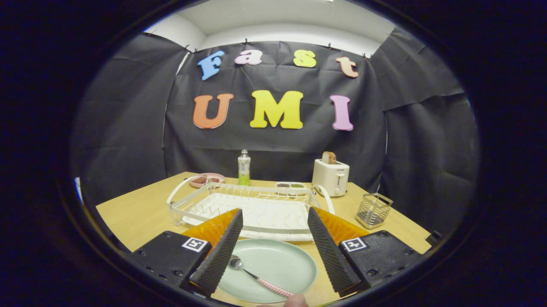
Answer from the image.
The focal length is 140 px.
Straight-line distance, the surface at (x=254, y=80) to the surface at (x=196, y=112): 49.4 cm.
The image puts the surface at (x=196, y=112) at a depth of 82.5 cm.
The depth of the surface at (x=334, y=90) is 84.6 cm.
